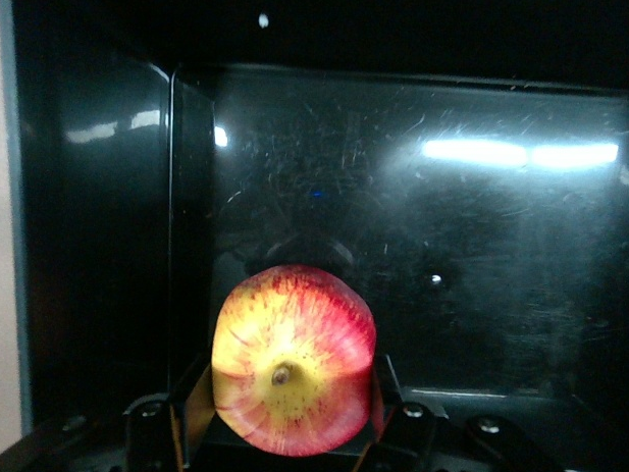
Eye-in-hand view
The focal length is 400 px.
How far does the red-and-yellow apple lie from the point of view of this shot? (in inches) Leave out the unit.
5.6
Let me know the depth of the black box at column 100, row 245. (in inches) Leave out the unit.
6.3
